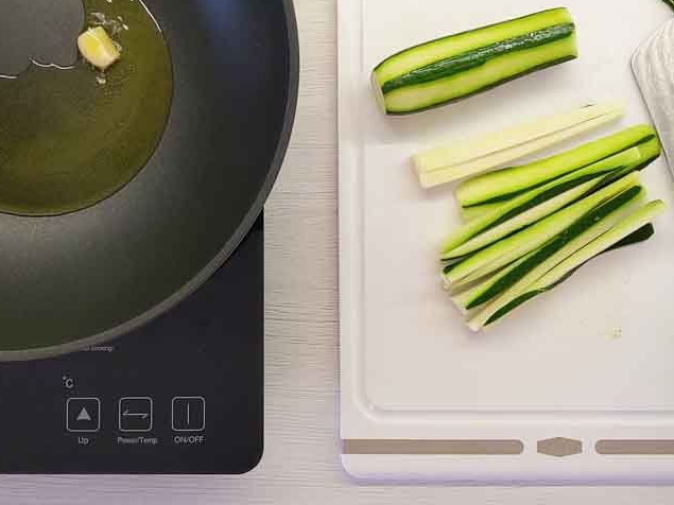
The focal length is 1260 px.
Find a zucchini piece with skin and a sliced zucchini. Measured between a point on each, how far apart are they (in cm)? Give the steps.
Zucchini piece with skin: at (535, 205), depth ≈ 69.9 cm
Sliced zucchini: at (508, 145), depth ≈ 69.3 cm
Gap across the image ≈ 3.6 cm
Depth gap = 69.9 - 69.3 = 0.6 cm
Total distance = √(gap across the image² + depth gap²) = √(3.6² + 0.6²) = 3.6 cm
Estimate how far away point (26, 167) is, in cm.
70.5
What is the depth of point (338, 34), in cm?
70.5
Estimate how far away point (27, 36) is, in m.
0.70
